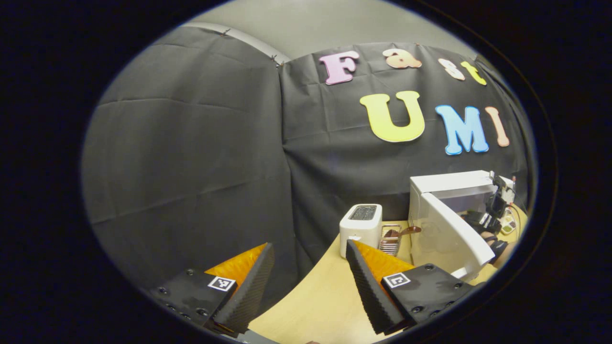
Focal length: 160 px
[INFO] point (205,150) camera distance: 534mm
[INFO] depth reading for point (376,187): 734mm
[INFO] 3D distance between point (410,261) and point (280,150): 907mm
